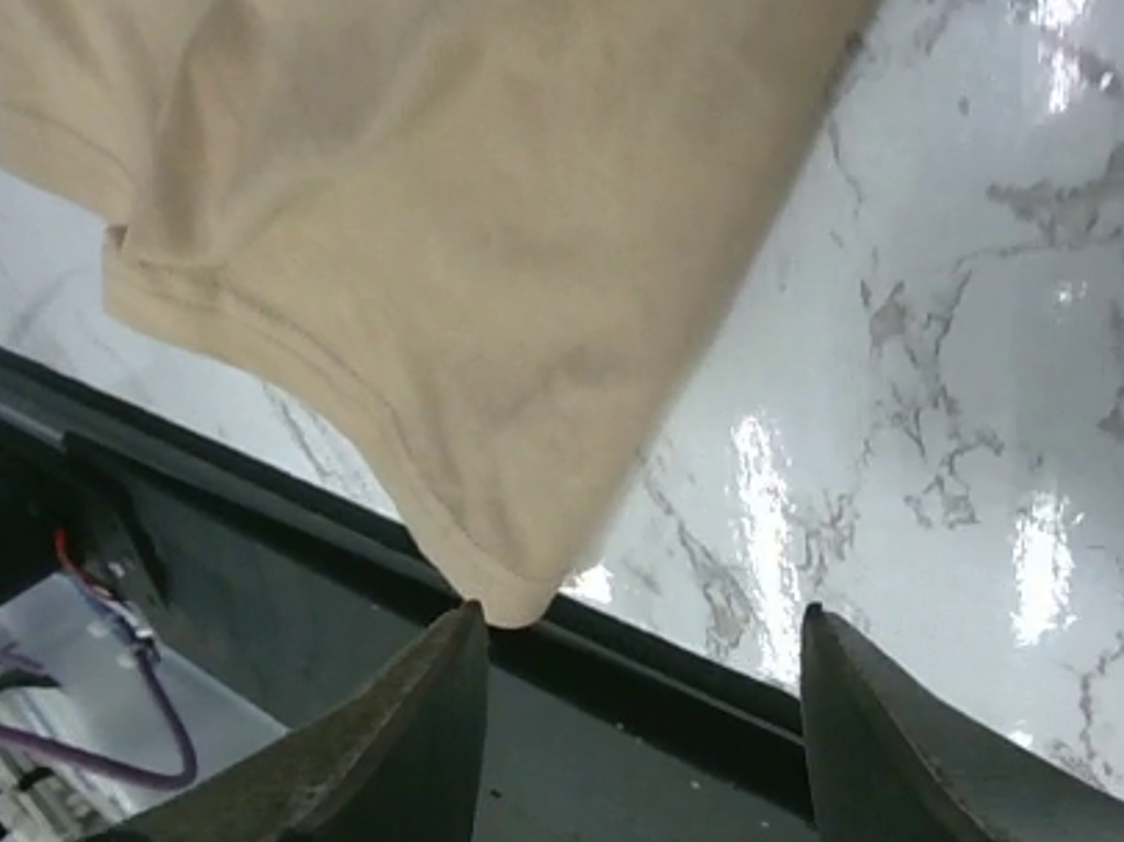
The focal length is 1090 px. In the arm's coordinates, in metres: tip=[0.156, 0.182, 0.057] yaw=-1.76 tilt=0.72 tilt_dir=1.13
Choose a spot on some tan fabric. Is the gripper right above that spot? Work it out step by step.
Tan fabric: pixel (430, 103)
Spot straight below the gripper: (840, 456)
Offset right in the picture ≈ -0.087 m
Offset up in the picture ≈ 0.040 m
Picture right, in the arm's axes = (cos(yaw), sin(yaw)) = (cos(-1.76), sin(-1.76)) = (-0.188, -0.982)
Picture up, in the arm's axes = (-sin(yaw), cos(yaw)) = (0.982, -0.188)
Move = offset right * picture right + offset up * picture up = -0.087 * (-0.188, -0.982) + 0.040 * (0.982, -0.188) = (0.056, 0.078) m
Goal = tip + move = (0.156, 0.182) + (0.056, 0.078) = (0.212, 0.260) m
Length of the move = sqrt(0.056^2 + 0.078^2) = 0.096 m
Lined up (within 0.02 m)? 0.096 >= 0.02, so no
